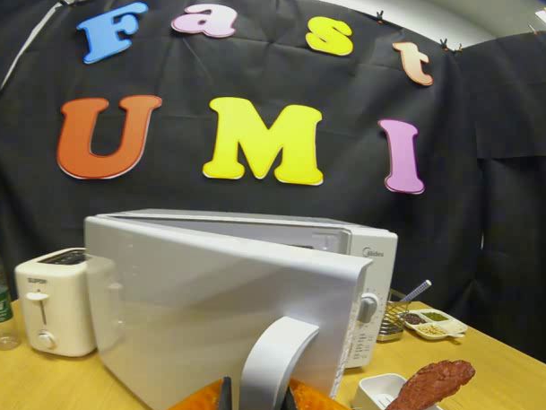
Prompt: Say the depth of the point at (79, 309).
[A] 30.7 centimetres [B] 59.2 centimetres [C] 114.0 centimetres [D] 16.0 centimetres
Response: A

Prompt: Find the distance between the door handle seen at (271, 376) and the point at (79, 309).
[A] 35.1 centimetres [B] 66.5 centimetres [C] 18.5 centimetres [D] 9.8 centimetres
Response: A

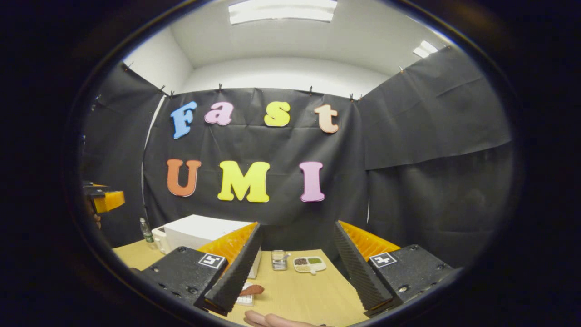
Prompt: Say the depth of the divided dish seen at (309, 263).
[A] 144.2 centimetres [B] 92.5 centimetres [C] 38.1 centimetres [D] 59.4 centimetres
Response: D

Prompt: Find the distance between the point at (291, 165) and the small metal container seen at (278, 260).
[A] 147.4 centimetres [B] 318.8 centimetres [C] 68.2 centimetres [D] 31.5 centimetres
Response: C

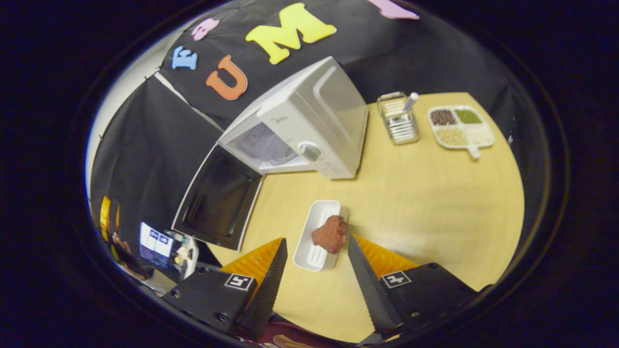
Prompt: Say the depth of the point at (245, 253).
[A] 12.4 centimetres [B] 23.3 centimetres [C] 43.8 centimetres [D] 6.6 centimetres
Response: C

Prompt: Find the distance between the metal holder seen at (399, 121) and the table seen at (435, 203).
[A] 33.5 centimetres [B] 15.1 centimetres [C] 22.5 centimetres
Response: C

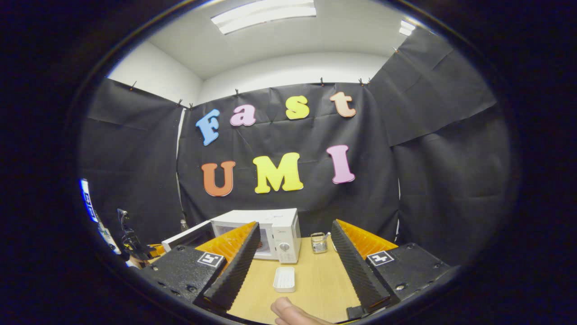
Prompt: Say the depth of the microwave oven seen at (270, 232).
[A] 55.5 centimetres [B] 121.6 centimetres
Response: A

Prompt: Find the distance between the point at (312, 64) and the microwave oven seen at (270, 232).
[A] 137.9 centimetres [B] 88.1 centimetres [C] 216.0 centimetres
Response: C

